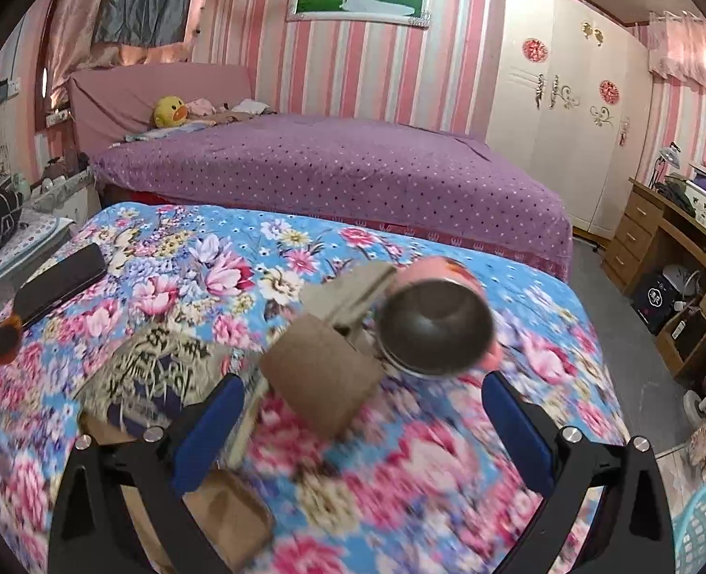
depth separation point (524,89) to point (432,112) (millimeters) ... 770
direct distance point (174,335)–point (524,89) (millimeters) ... 2388
camera-to-point (418,350) distance (millimeters) ... 203
point (415,503) distance from lens (millimeters) ... 122
point (269,89) range from camera (millimeters) ... 2314
